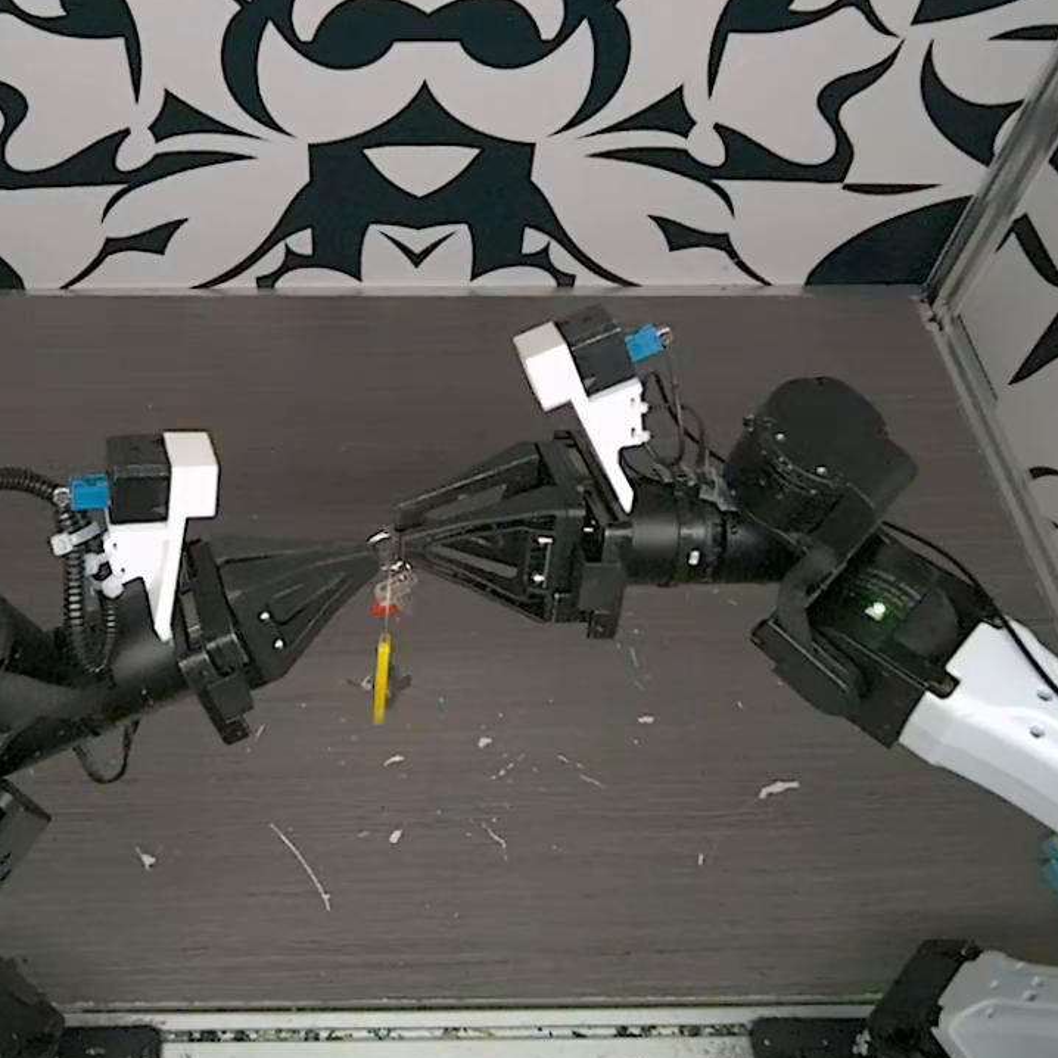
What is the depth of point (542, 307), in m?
1.260
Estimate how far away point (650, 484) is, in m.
0.544
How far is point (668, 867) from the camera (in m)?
0.855
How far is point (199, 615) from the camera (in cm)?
51.0
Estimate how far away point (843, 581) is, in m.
0.539
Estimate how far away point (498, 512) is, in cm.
52.3
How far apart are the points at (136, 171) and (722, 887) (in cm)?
84.3
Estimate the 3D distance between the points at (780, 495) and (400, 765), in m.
0.500
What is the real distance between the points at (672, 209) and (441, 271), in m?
0.258
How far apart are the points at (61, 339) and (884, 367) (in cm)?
89.8
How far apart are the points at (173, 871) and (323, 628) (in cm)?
40.7
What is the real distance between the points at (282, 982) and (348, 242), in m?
0.727
